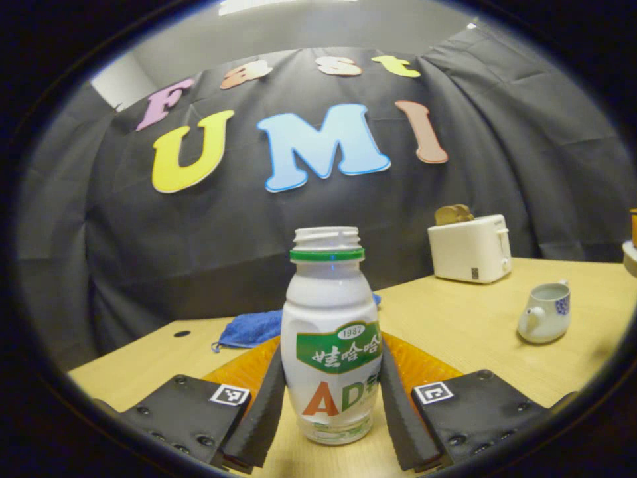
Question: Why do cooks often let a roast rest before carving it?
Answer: Resting helps the meat hold on to its juices, so less runs out when it is sliced.

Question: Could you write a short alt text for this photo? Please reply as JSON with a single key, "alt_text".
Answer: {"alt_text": "A gripper's two dark fingers on either side of a white plastic bottle on a wooden table, with a toaster and a small jug nearby and colorful letters on a black backdrop."}

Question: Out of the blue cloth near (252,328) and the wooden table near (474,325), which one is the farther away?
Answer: The blue cloth is further.

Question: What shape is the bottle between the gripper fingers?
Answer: It is roughly cylindrical, with rounded shoulders that narrow to a shorter, threaded neck.

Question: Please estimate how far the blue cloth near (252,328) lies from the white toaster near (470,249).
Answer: approx 54.8 centimeters

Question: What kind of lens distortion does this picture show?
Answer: Wide-angle fisheye distortion

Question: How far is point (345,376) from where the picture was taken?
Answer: Approximately 8.5 centimeters.

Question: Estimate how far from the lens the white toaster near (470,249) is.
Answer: Depth: 43.3 centimeters.

